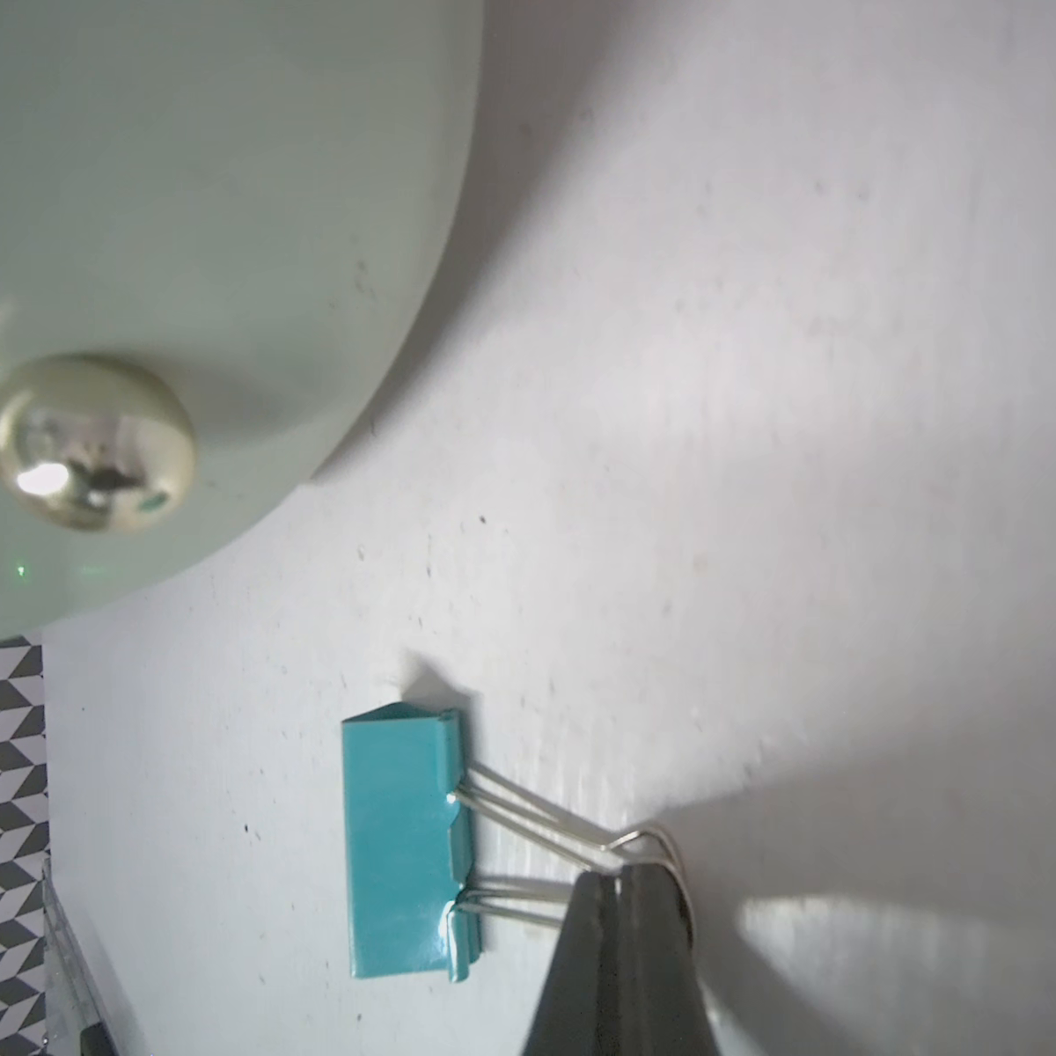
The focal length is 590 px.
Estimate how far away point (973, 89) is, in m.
0.057
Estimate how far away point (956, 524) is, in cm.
6.1
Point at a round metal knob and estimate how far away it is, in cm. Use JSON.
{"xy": [95, 449], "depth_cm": 6.5}
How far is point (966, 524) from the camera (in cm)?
6.0
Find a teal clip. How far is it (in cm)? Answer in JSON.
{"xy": [407, 819], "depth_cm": 11.0}
